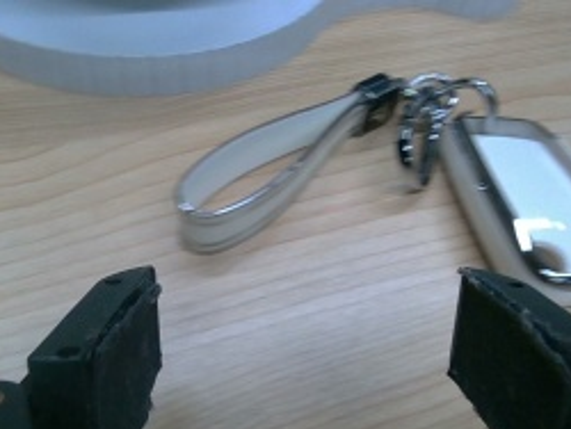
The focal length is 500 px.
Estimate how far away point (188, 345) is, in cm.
12.4
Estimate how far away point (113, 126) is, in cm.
16.2
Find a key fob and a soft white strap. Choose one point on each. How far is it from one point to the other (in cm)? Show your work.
Key fob: pixel (558, 238), depth ≈ 13.5 cm
Soft white strap: pixel (318, 126), depth ≈ 15.7 cm
Gap across the image ≈ 7.3 cm
Depth gap = 15.7 - 13.5 = 2.2 cm
Distance = sqrt(gap across the image^2 + depth gap^2) = sqrt(7.3^2 + 2.2^2) = 7.6 cm
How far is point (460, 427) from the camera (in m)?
0.120
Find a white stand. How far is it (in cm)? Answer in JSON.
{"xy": [90, 46], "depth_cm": 16.1}
